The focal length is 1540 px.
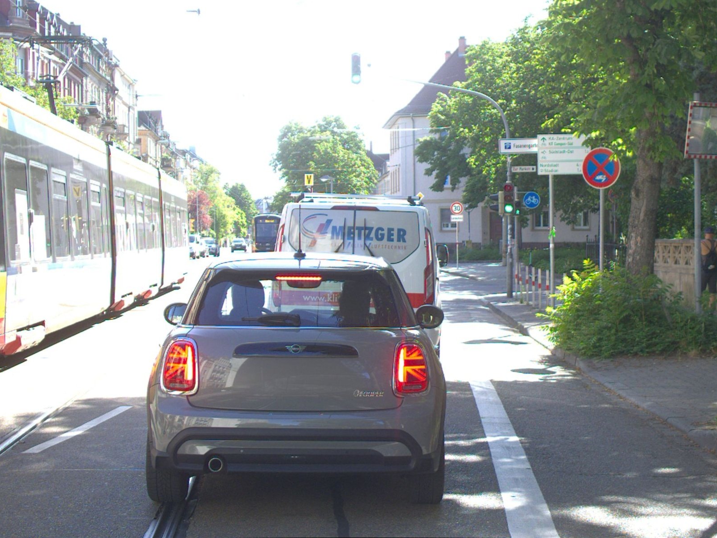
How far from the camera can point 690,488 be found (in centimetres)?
1005

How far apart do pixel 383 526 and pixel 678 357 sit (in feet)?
39.3

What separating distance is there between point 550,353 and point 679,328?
323 centimetres

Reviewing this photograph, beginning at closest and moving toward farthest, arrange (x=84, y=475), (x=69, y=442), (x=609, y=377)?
(x=84, y=475) → (x=69, y=442) → (x=609, y=377)

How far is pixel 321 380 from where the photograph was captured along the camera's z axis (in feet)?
27.5

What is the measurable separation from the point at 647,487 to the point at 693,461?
1.32 meters

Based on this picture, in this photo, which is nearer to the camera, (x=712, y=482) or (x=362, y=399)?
(x=362, y=399)

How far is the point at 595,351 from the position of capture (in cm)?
2014

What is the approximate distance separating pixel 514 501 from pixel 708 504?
1204 mm

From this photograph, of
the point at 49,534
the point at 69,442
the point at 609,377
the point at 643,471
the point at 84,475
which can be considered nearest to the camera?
the point at 49,534

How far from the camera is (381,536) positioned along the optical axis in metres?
8.02

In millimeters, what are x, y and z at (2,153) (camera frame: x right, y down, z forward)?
(-3921, -1268, 16896)

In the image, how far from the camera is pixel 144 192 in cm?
3128

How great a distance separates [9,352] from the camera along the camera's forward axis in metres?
17.8

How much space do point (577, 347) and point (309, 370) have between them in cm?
1316

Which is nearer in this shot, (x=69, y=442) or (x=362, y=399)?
(x=362, y=399)

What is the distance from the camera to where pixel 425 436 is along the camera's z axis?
27.2 feet

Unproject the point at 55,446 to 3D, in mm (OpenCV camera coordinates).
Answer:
(-2237, 1300, 11349)

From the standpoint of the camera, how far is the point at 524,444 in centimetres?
1192

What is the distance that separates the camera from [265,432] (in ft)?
26.9

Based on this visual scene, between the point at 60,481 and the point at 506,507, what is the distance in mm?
2847

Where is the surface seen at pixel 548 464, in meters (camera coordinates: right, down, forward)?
(1.35, 1.38, 10.90)

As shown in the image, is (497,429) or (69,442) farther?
(497,429)
